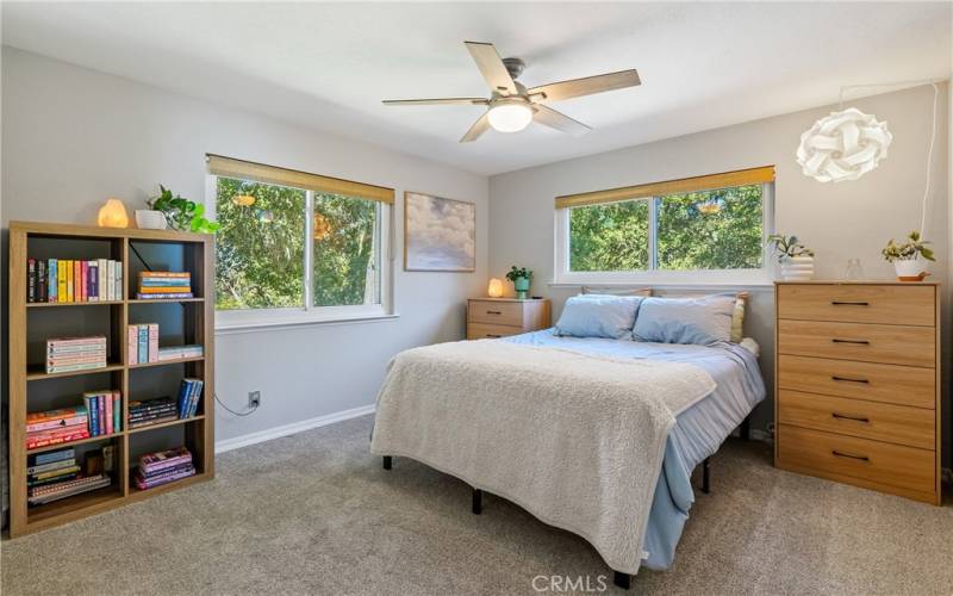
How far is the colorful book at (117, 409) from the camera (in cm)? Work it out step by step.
Endpoints: (116, 390), (117, 432)
Physical size ≈ 20.7 cm
Size in the image = √((117 − 116)² + (432 − 390)²) = 42 px
Focal length ≈ 450 px
Depth = focal length × physical size / size in the image = 450 × 20.7 / 42 = 221.8 cm
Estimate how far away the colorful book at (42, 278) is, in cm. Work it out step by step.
Endpoints: (42, 259), (41, 302)
Physical size ≈ 19.2 cm
Size in the image = √((42 − 41)² + (302 − 259)²) = 43 px
Depth = focal length × physical size / size in the image = 450 × 19.2 / 43 = 200.9 cm
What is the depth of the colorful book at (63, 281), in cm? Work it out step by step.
Endpoints: (62, 259), (62, 303)
Physical size ≈ 20.2 cm
Size in the image = 303 − 259 = 44 px
Depth = focal length × physical size / size in the image = 450 × 20.2 / 44 = 206.6 cm
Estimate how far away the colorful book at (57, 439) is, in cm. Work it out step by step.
Endpoints: (26, 442), (88, 432)
Physical size ≈ 28.7 cm
Size in the image = √((88 − 26)² + (442 − 432)²) = 63 px
Depth = focal length × physical size / size in the image = 450 × 28.7 / 63 = 205.0 cm
